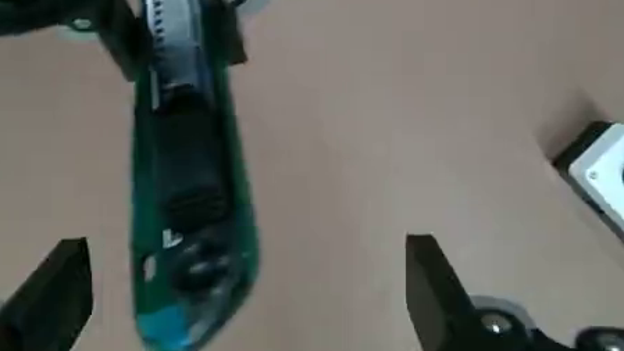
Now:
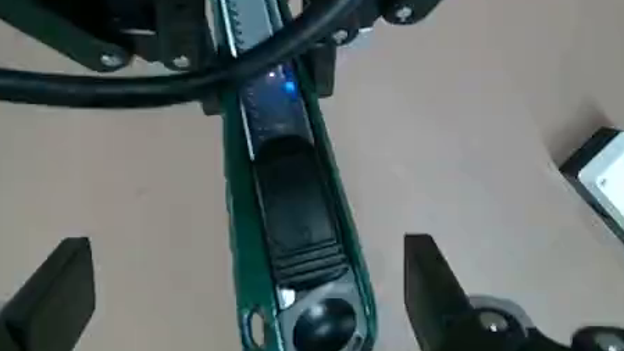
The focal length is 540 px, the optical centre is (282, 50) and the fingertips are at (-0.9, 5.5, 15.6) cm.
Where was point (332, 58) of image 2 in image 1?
[233, 22]
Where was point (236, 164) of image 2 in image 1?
[141, 120]
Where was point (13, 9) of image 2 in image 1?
out of view
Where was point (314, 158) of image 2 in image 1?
[215, 118]
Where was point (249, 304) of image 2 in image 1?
[142, 248]
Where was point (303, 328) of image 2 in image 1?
[184, 265]
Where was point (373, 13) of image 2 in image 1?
out of view
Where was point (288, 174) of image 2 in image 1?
[184, 128]
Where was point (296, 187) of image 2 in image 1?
[189, 140]
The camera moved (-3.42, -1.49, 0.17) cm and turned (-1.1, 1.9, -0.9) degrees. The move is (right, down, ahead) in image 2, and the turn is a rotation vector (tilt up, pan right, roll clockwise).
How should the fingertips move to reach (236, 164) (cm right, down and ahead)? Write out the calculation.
Match in image 1: (141, 120)
Lens distortion: small
With the camera's turn undone = (141, 120) rotated by (1.1, -1.9, 0.9) degrees = (121, 108)
Disparity in x = 121 - 236 = -115 px
Pixels from centre = 121 - 282 = -161 px
Depth = (focal length * move right - pixels from centre * move ahead) / disparity = (540 * (-3.42) - (-161) * 0.17) / (-115) = (-1846.8 - (-27.37)) / (-115) = -1819.43 / (-115) = 15.8 cm
Right of the camera = (x - centre x) * depth / focal length = (236 - 282) * 15.8 / 540 = -1.3 cm
Down from the camera = (y - centre y) * depth / focal length = (164 - 50) * 15.8 / 540 = 3.3 cm
From the fingertips = (right, down, depth) - fingertips = (-1.3, 3.3, 15.8) - (-0.9, 5.5, 15.6) = (-0.4, -2.2, 0.2) cm
Between the fingers? no
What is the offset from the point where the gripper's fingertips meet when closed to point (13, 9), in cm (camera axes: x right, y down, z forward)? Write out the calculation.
Match in image 1: out of view, so can't triangulate
Depth by eye ~ 14.2 cm
Right of the camera = (x - centre x) * depth / focal length = (13 - 282) * 14.2 / 540 = -7.1 cm
Down from the camera = (y - centre y) * depth / focal length = (9 - 50) * 14.2 / 540 = -1.1 cm
From the fingertips = (right, down, depth) - fingertips = (-7.1, -1.1, 14.2) - (-0.9, 5.5, 15.6) = (-6.2, -6.6, -1.4) cm
Between the fingers? no
